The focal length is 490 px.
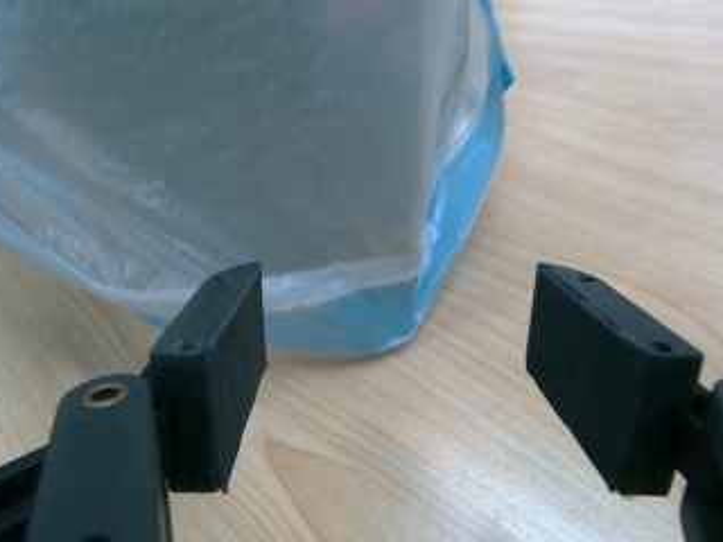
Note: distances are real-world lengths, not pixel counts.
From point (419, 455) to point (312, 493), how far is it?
0.035 meters

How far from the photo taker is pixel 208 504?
15.1 centimetres

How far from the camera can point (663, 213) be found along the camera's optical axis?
21.6 centimetres

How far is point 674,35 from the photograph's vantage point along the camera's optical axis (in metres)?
0.349

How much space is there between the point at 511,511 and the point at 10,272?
0.269 metres

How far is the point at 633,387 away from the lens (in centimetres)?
7.1

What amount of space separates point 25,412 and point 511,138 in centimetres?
26.8

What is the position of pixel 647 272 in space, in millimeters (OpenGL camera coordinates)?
(112, 0, -193)

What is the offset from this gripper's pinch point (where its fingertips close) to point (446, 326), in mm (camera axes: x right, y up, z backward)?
(25, -15, -77)

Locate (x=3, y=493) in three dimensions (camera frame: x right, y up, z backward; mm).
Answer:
(-45, -28, -61)

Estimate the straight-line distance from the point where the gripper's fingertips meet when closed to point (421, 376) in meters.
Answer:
0.071

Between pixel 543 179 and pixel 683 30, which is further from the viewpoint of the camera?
pixel 683 30

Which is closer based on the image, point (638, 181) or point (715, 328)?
point (715, 328)

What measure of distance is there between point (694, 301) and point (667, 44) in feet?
0.810

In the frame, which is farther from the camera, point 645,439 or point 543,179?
point 543,179

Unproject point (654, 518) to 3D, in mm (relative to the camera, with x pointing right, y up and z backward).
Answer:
(78, -66, -131)

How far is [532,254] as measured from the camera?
21.0cm

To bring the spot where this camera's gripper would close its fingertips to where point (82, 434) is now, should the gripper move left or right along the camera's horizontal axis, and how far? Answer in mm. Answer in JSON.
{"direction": "left", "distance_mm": 40}

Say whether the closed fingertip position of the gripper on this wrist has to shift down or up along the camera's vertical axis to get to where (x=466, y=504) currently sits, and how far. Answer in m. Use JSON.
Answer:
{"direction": "down", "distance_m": 0.061}

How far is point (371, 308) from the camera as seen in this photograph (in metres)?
0.174

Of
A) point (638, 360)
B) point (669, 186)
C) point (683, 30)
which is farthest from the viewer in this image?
point (683, 30)

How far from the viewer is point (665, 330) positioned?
0.075 meters

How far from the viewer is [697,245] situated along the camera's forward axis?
0.655ft

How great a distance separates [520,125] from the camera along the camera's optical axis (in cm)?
28.9

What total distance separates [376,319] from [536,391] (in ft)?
0.193

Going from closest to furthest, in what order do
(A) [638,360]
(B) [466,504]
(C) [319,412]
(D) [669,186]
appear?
(A) [638,360] → (B) [466,504] → (C) [319,412] → (D) [669,186]

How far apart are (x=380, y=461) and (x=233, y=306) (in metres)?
0.093
